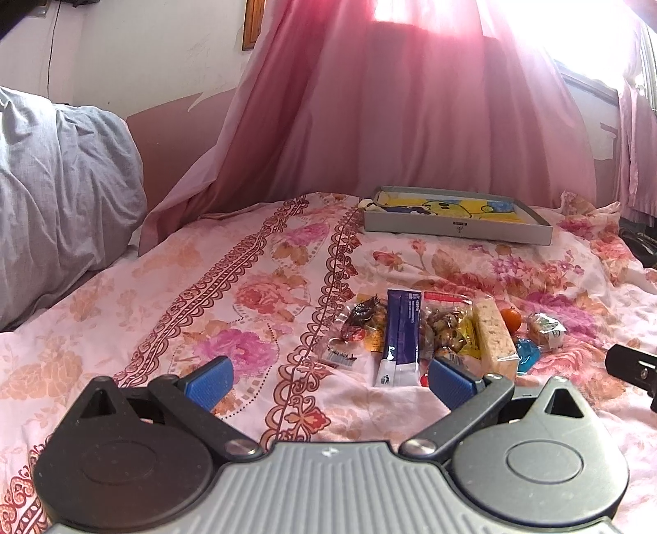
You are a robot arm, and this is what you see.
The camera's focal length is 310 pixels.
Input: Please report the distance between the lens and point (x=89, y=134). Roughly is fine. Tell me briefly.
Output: The distance between the lens and point (x=89, y=134) is 0.42 m.
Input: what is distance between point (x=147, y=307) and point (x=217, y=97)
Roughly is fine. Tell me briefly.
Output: From point (x=147, y=307) to point (x=217, y=97) it is 0.77 m.
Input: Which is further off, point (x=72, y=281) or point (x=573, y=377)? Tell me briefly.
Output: Measured from the camera, the farther of point (x=72, y=281) and point (x=573, y=377) is point (x=72, y=281).
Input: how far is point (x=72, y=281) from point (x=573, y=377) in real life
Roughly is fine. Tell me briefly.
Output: From point (x=573, y=377) to point (x=72, y=281) it is 0.71 m.
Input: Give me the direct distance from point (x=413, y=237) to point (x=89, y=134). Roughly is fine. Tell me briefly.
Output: distance from point (x=413, y=237) to point (x=89, y=134) is roughly 0.68 m
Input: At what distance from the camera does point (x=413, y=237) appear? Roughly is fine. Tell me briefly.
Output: The range from the camera to point (x=413, y=237) is 0.49 m.
